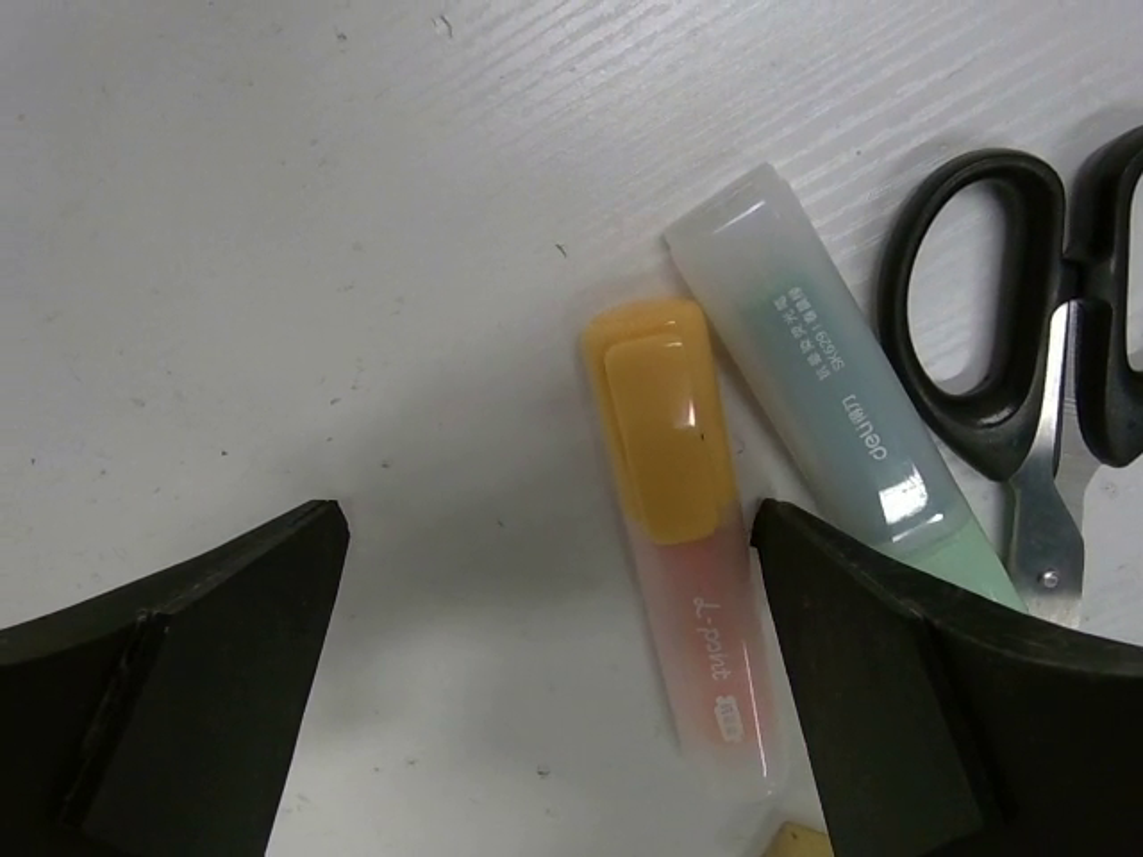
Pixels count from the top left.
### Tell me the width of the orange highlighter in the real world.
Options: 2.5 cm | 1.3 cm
2.5 cm

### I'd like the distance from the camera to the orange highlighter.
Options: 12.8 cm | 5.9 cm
12.8 cm

